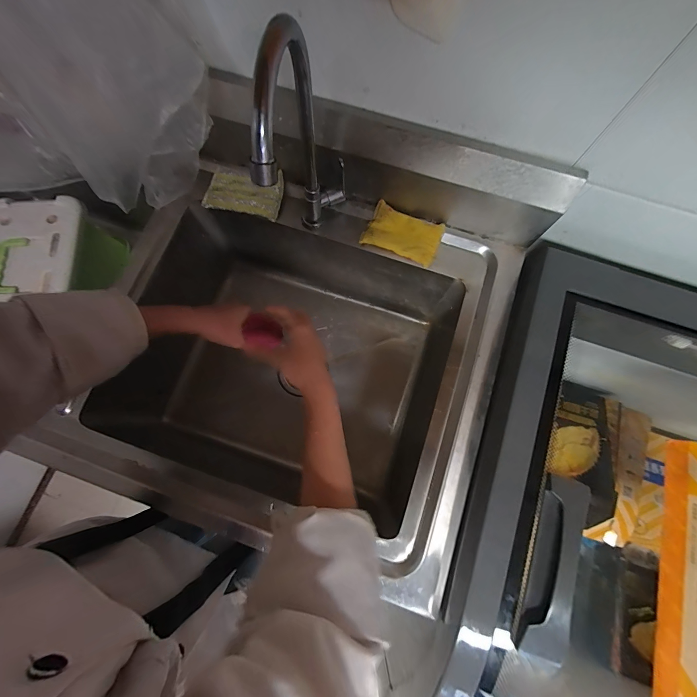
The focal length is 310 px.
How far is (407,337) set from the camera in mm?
711

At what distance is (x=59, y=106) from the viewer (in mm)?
363

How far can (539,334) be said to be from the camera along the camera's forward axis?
0.430m

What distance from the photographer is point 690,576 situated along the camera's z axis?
0.341 metres

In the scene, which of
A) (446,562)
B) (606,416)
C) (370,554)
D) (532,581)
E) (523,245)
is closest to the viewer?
(370,554)

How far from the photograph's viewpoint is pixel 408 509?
444 millimetres

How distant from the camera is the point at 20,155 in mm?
381

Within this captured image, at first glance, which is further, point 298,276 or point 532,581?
point 298,276

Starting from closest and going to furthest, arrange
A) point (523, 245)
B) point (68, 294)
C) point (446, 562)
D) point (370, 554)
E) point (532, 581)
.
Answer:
point (370, 554) < point (68, 294) < point (532, 581) < point (446, 562) < point (523, 245)

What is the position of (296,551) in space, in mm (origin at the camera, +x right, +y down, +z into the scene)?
(-44, 170, 264)

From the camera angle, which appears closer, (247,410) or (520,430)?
(520,430)

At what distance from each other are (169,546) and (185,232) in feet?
1.833

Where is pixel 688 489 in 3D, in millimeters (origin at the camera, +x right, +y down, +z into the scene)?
(397, 165, 367)

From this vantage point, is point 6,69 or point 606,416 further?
point 606,416

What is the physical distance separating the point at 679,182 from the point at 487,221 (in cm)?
30.8

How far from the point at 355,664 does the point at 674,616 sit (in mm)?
377

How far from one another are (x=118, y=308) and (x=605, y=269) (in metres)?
0.630

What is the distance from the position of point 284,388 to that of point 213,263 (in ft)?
1.071

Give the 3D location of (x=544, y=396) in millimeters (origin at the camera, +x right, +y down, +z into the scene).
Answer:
(257, 63, 412)

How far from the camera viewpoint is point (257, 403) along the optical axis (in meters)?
0.716

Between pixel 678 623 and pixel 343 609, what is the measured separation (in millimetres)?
385

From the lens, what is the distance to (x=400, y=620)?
0.530 meters

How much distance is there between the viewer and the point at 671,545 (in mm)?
361
